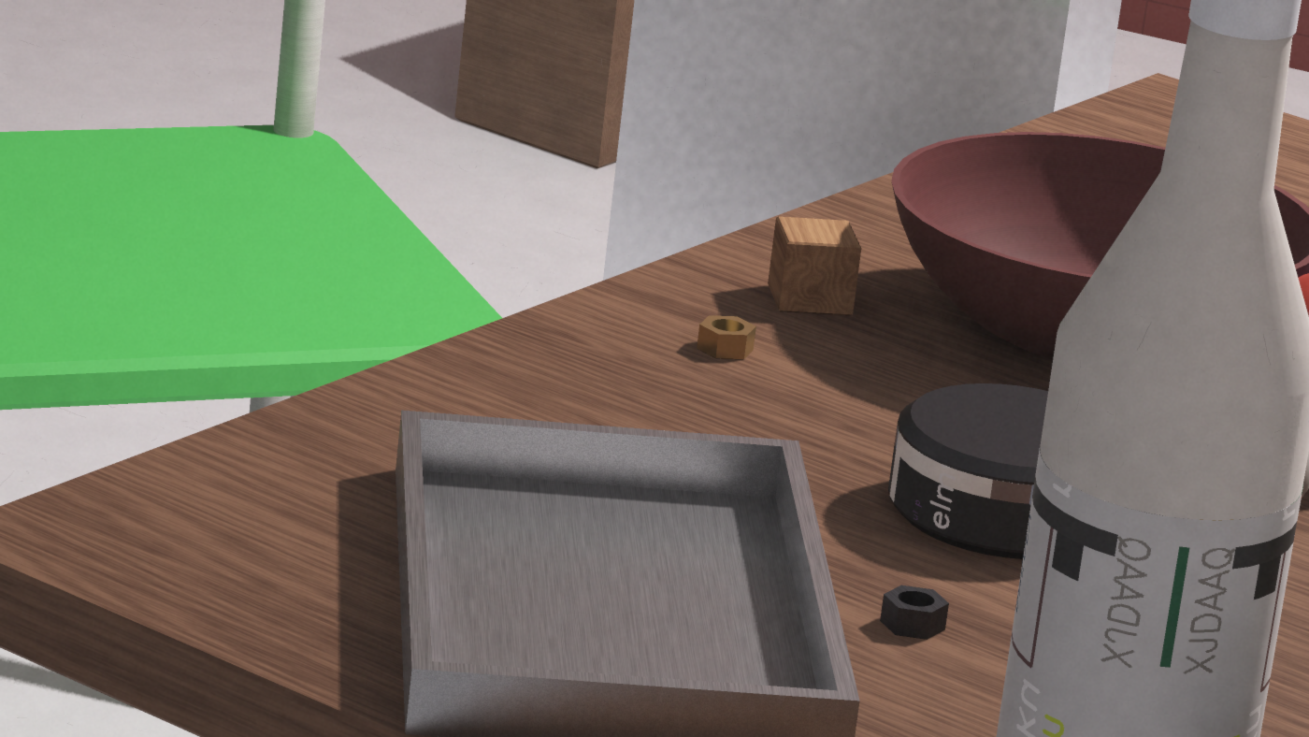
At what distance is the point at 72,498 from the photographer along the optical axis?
167.0cm

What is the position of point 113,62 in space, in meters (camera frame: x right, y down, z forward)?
(-0.547, -0.310, 4.943)

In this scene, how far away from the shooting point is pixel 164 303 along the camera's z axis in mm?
3070

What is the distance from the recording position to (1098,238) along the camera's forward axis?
1.979m

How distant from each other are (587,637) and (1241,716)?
0.276m

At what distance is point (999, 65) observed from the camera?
12.017 ft

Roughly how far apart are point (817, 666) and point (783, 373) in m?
0.279

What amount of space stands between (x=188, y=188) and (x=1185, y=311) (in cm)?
197.2

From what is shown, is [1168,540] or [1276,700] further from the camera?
[1276,700]

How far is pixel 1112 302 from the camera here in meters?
1.368

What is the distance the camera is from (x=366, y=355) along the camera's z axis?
3035mm

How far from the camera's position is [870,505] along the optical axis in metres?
1.741

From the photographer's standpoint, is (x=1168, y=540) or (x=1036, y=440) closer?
(x=1168, y=540)

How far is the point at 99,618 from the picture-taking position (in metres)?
1.589

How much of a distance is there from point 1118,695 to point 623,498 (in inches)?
14.12

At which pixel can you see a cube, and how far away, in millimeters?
(814,266), 1906 millimeters

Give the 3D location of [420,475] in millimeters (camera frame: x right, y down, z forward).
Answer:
(-80, 36, 1663)

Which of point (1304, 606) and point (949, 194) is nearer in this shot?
point (1304, 606)
